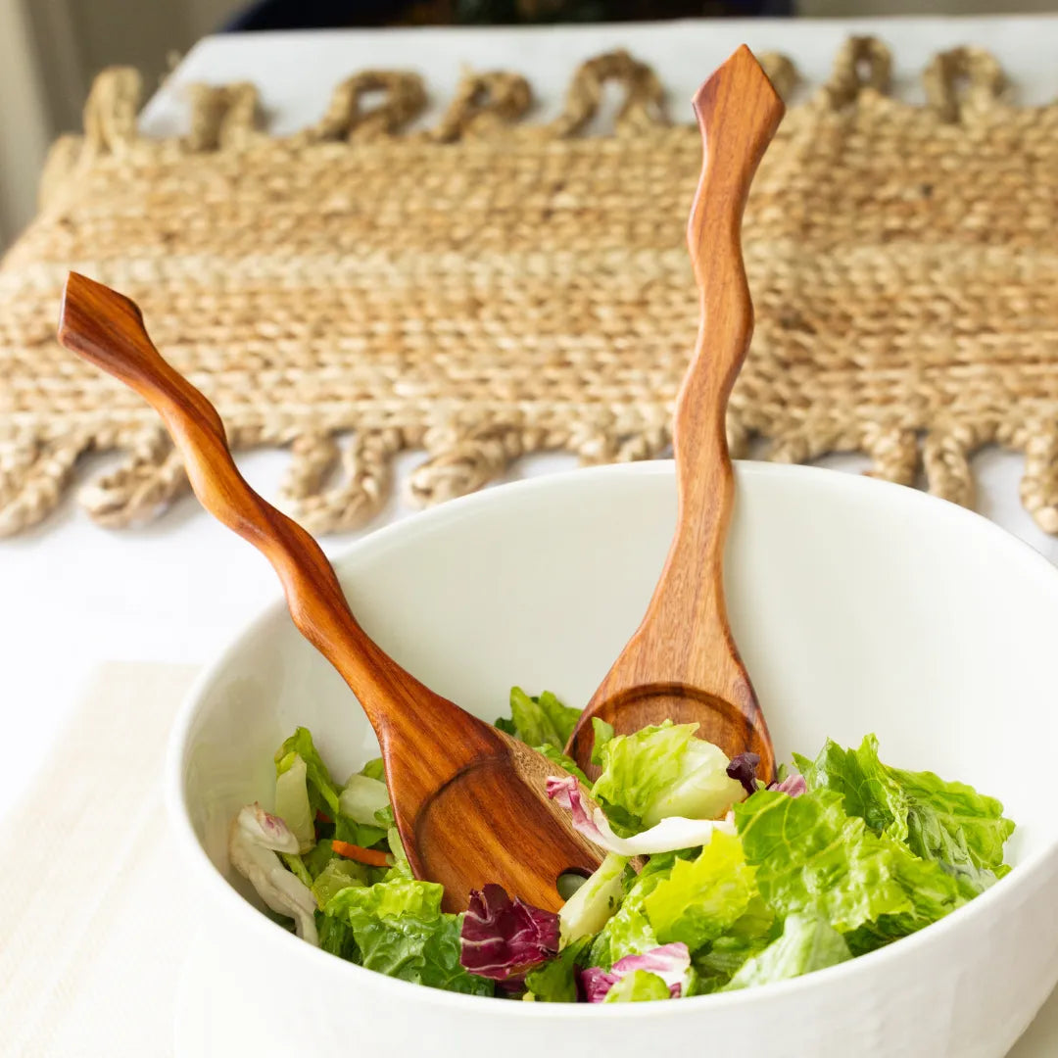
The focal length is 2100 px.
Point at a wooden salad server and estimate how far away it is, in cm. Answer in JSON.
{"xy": [693, 569], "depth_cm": 72.7}
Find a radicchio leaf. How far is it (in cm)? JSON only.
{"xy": [636, 843], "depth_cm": 62.8}
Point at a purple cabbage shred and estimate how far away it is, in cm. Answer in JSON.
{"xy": [504, 936], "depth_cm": 59.0}
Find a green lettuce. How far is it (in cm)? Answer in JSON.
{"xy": [836, 863], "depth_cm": 58.4}
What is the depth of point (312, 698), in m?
0.71
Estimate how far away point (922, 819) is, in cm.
63.3
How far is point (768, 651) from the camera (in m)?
0.75
